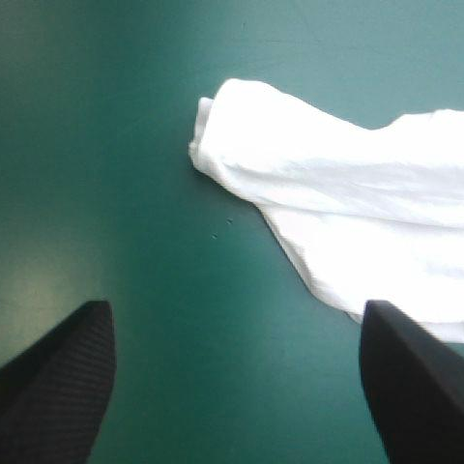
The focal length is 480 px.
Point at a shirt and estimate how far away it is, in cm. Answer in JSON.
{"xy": [396, 184], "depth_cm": 28.0}
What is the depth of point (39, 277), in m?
0.308
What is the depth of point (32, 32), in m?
0.311
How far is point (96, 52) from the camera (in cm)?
31.1
